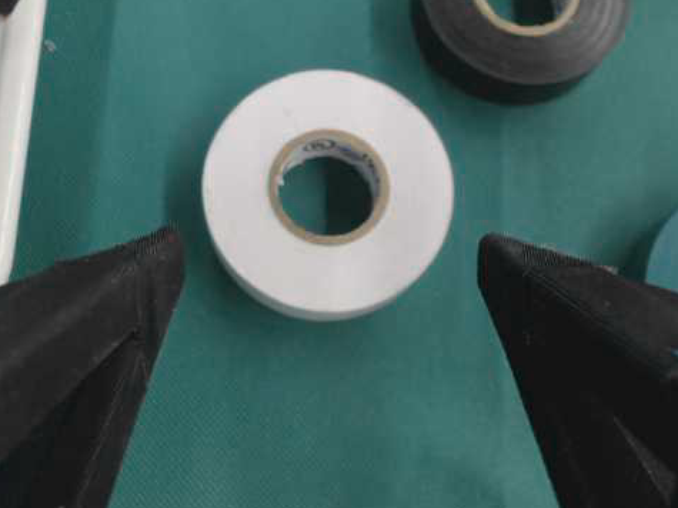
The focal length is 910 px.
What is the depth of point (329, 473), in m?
0.27
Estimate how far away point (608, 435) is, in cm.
12.4
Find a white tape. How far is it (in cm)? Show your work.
Position in the image: (407, 199)
Edges: (281, 77), (374, 309)
Span in pixels = √((374 − 281)² + (309 − 77)²) = 250 px
Actual span ≈ 7.6 cm
Distance from the camera = focal length × actual span ÷ span in pixels = 910 × 7.6 ÷ 250 = 27.7 cm
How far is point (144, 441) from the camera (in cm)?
26.3
